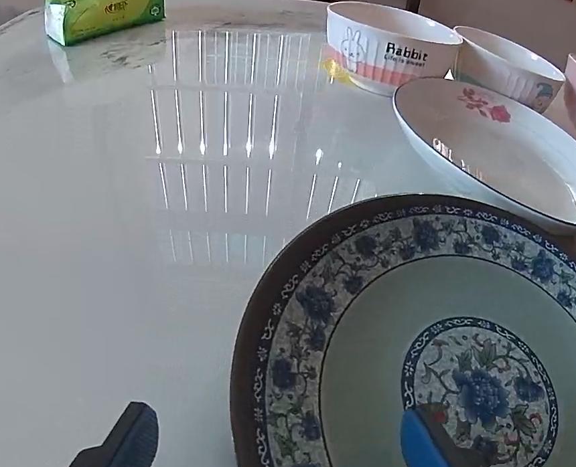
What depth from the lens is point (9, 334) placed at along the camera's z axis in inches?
5.53

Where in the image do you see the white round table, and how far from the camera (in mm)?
(17, 235), 180 mm

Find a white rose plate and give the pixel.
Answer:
(504, 154)

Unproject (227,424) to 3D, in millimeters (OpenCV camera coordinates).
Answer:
(-21, 64, 127)

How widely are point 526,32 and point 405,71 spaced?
114.6cm

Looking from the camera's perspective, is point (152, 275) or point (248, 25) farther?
point (248, 25)

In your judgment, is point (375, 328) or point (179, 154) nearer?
point (375, 328)

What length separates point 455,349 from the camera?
5.94 inches

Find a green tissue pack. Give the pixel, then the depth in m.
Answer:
(105, 3), 0.388 m

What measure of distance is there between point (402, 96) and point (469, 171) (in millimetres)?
67

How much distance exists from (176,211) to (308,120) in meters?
0.124

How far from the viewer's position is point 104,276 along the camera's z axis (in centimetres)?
16.8

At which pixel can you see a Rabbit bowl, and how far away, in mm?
(386, 43), 274 mm

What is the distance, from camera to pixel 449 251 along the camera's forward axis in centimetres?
18.3

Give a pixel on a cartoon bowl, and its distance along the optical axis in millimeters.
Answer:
(511, 67), 284 millimeters

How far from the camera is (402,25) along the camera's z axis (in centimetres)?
34.8

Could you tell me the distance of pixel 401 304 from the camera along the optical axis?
0.163 metres

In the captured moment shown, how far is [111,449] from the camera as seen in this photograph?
0.256 ft

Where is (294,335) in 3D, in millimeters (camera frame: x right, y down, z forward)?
(2, 35, 139)

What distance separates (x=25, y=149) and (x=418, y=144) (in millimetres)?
250

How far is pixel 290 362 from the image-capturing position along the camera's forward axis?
5.17 inches

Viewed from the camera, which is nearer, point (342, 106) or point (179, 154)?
point (179, 154)
